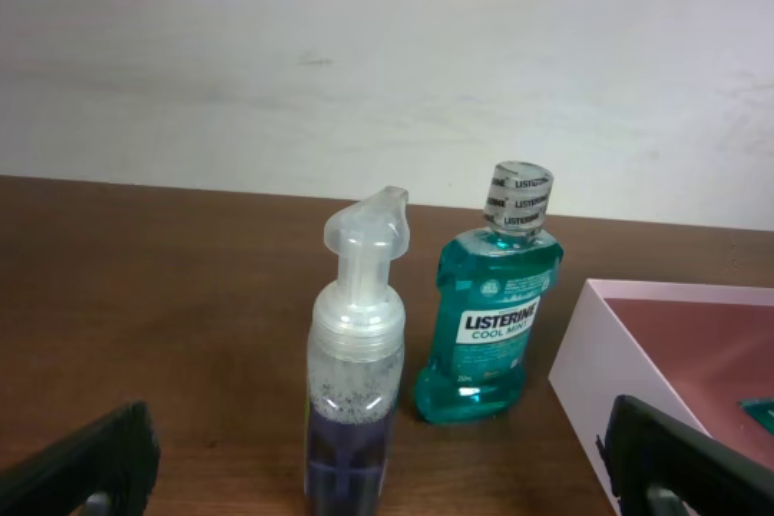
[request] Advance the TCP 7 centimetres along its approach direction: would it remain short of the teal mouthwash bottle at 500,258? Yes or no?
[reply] Yes
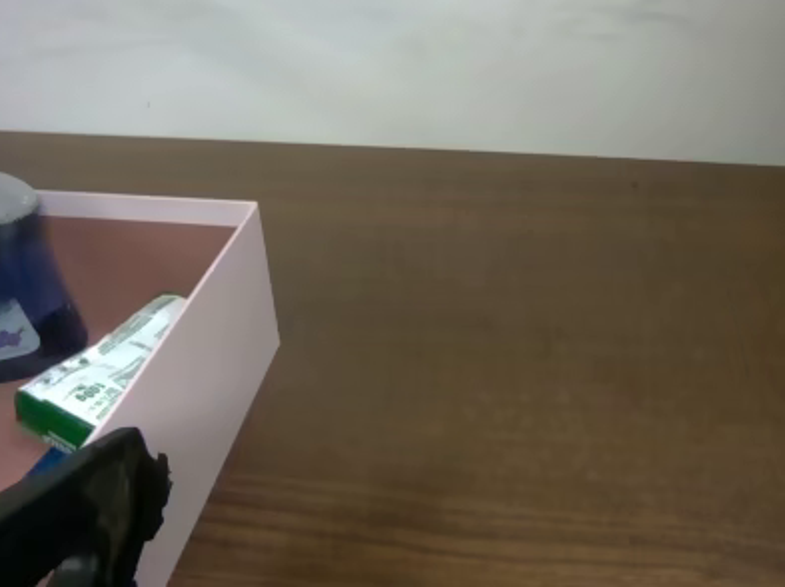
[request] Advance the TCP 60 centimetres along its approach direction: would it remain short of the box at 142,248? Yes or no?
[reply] No
